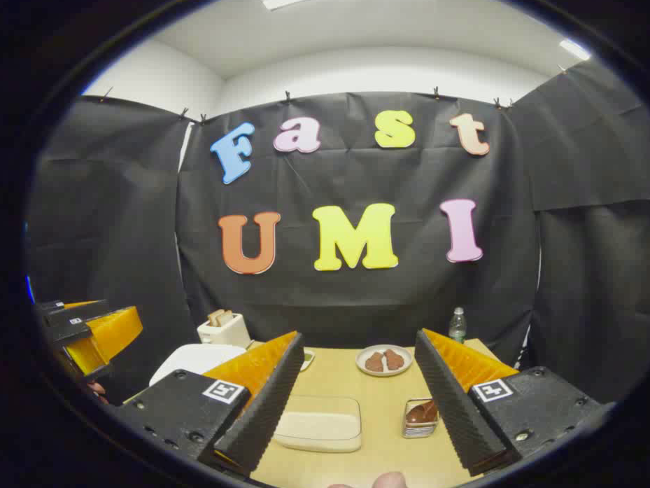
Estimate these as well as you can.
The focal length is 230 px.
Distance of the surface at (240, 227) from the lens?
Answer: Maybe 101.6 cm.
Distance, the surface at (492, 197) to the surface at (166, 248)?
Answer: Straight line: 159.6 cm.
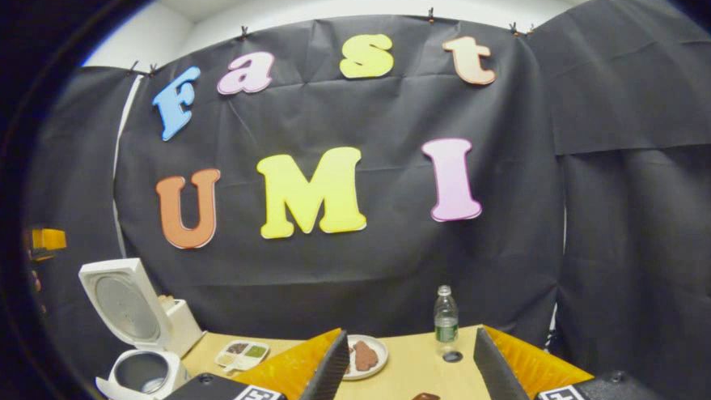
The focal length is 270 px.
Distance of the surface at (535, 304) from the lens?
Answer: Maybe 76.1 cm.
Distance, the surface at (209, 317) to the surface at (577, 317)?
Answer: Straight line: 140.0 cm.
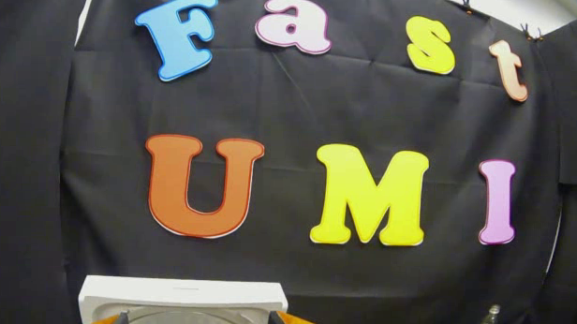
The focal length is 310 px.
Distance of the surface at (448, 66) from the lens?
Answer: Maybe 81.7 cm.
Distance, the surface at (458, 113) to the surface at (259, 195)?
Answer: Straight line: 67.2 cm.
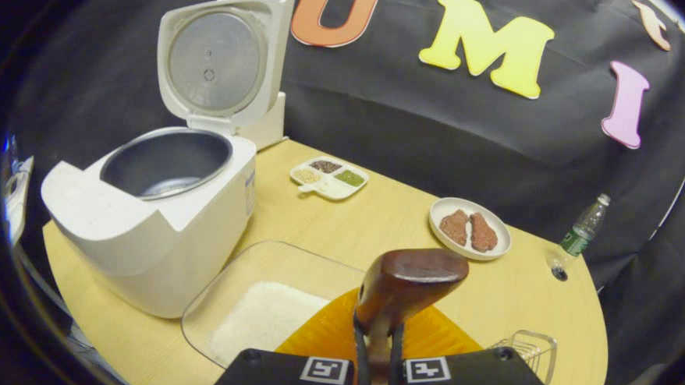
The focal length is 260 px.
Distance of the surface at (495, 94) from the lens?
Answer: Maybe 55.6 cm.
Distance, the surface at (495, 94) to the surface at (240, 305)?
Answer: Straight line: 76.8 cm.
